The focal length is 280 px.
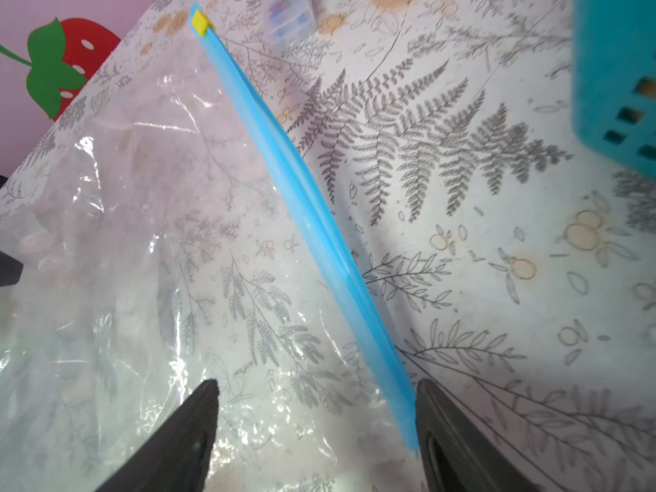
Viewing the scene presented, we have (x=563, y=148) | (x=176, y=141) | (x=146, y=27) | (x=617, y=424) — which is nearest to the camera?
(x=617, y=424)

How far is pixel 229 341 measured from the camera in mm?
161

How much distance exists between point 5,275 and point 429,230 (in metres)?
0.283

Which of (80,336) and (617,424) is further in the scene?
(80,336)

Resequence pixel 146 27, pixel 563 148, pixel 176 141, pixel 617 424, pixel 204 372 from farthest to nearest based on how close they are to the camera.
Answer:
pixel 146 27
pixel 176 141
pixel 204 372
pixel 563 148
pixel 617 424

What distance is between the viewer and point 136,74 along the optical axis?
0.325m

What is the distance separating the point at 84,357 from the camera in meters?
0.205

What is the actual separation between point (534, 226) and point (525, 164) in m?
0.029

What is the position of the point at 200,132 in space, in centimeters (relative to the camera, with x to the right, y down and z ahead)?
(-11.2, -9.4, 23.6)

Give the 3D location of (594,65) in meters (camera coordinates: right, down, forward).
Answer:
(0.082, -0.052, 0.087)

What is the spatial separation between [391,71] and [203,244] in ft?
0.545

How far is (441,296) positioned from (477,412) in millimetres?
43

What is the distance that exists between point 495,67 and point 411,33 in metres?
0.061

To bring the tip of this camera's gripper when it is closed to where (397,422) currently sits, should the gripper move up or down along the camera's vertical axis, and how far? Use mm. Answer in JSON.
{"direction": "down", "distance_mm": 21}

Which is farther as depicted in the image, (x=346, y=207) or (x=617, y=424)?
(x=346, y=207)

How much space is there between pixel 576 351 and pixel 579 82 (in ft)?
0.292

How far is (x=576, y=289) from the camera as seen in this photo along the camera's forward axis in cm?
11.1

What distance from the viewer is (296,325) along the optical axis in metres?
0.149

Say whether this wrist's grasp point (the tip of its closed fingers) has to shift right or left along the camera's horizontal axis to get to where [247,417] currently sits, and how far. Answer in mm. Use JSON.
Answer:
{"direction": "left", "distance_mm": 37}

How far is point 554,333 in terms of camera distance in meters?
0.109

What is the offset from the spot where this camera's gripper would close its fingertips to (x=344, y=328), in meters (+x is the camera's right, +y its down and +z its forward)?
(0.013, -0.010, 0.044)

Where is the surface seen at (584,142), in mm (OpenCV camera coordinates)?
(107, -40, 119)

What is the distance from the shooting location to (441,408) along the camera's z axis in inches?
3.13

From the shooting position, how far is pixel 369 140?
0.548 ft

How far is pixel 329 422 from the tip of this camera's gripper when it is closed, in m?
0.043

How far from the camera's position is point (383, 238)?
5.72 inches

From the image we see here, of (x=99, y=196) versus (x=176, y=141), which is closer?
(x=176, y=141)
